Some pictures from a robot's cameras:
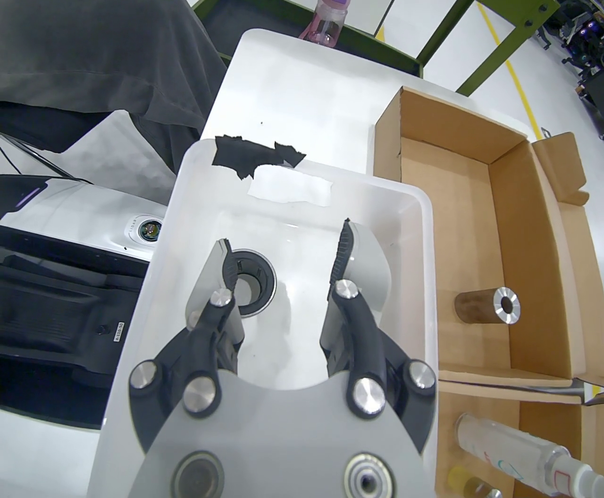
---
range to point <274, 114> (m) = 0.316
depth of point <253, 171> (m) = 0.191
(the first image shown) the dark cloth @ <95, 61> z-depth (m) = 0.309
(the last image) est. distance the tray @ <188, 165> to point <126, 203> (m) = 0.424
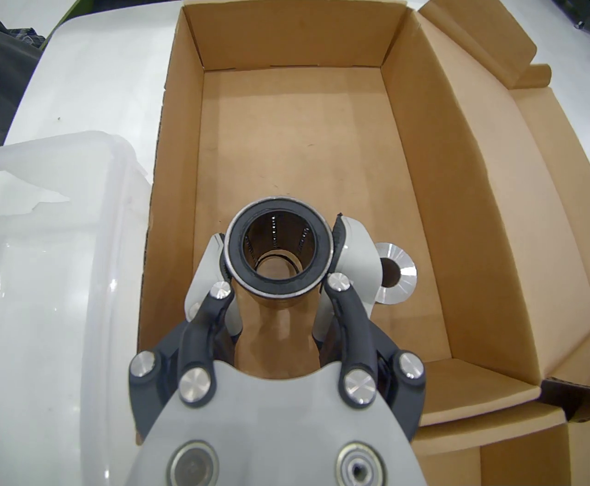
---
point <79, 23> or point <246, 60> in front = point <246, 60>
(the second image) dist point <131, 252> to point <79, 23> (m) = 0.420
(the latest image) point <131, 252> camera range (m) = 0.112
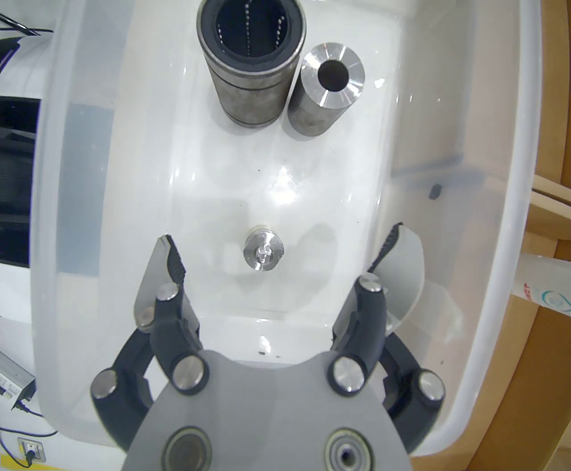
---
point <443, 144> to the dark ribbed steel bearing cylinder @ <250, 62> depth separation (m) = 0.030
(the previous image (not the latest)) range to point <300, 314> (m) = 0.175
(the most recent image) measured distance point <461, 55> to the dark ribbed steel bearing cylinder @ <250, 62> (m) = 0.128
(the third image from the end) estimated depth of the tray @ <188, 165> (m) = 0.161
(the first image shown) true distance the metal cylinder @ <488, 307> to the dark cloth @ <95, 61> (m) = 0.618
